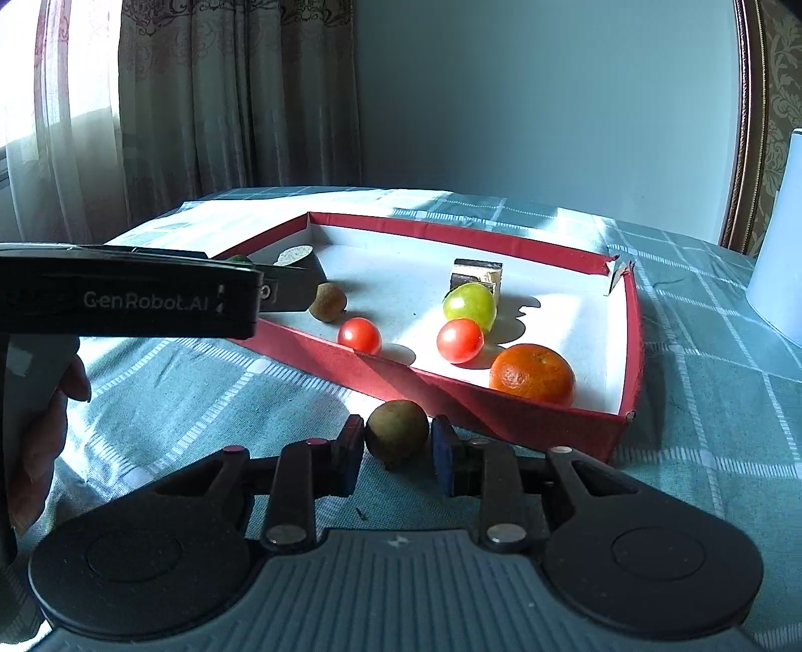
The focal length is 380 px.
Prompt: If the brown longan gets picked up only if it is not closer to the camera than the mandarin seen at column 531, row 374, does the brown longan get picked up? Return JSON.
Response: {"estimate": "yes"}

Prompt: Stretching a string straight from the camera to each, which of the brown longan or the mandarin seen at column 531, row 374 needs more string? Return JSON.
Response: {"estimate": "the brown longan"}

Prompt: Which one, the brown longan or the mandarin seen at column 531, row 374, is not the rightmost of the two? Return JSON.
Response: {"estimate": "the brown longan"}

Prompt: If the mandarin seen at column 531, row 374 and the brown longan were accidentally swapped, on which side of the mandarin seen at column 531, row 374 would the brown longan then be, left or right? Return JSON.
Response: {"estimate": "right"}

Prompt: Say someone nudges the red-walled tray seen at column 527, row 419 straight toward the middle of the picture. Would it slide left or right? Return JSON.
Response: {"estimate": "left"}

